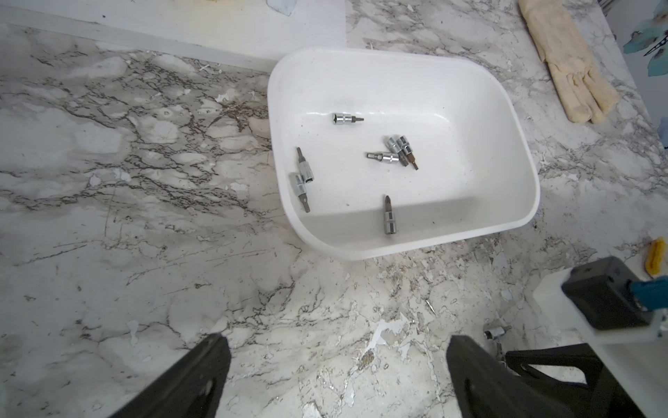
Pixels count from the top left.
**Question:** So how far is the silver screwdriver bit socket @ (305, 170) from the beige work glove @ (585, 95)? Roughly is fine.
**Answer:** 19 inches

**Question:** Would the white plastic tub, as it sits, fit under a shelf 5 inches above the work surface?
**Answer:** Yes

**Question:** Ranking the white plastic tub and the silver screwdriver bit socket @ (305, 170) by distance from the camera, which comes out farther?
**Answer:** The white plastic tub

